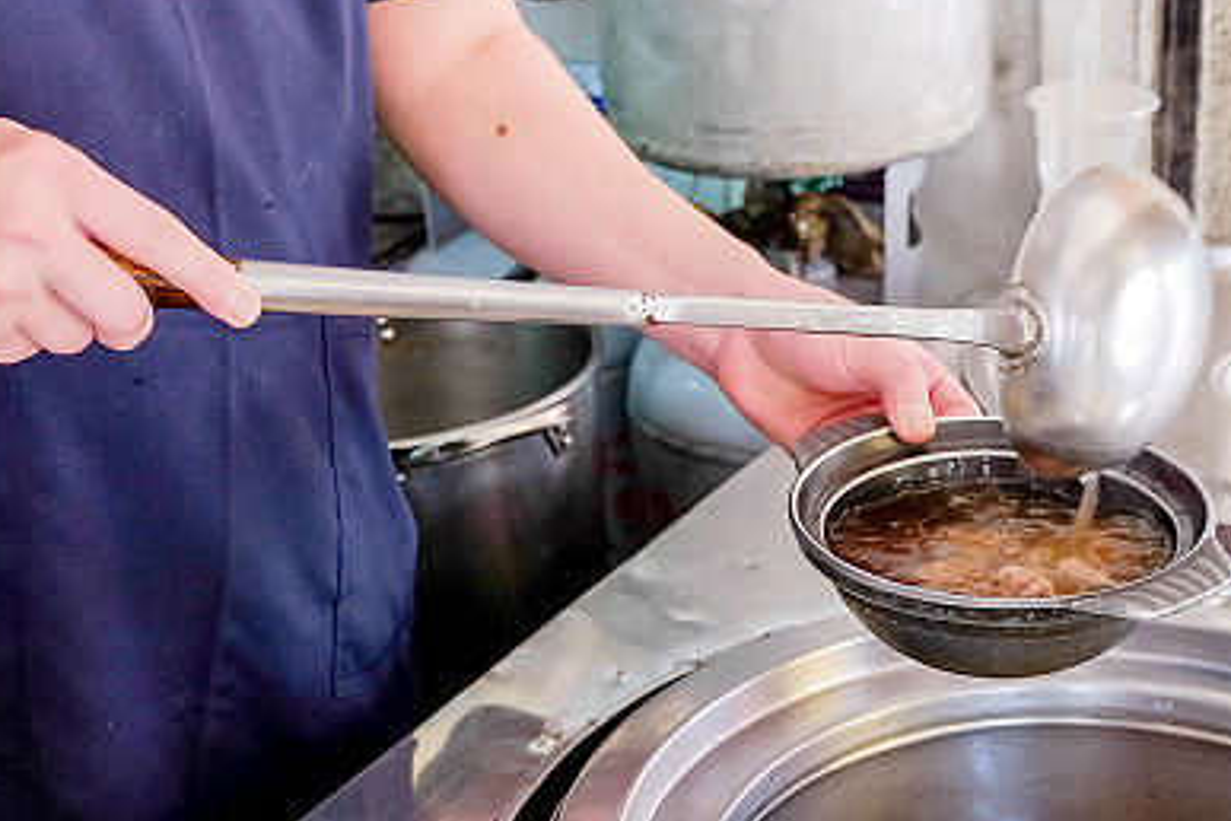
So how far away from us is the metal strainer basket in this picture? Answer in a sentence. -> It's roughly 88.2 cm from the lens.
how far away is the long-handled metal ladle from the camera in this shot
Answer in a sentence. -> I'd say 94.4 cm.
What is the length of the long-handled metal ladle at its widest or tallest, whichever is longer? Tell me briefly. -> Around 41.7 cm, longest side.
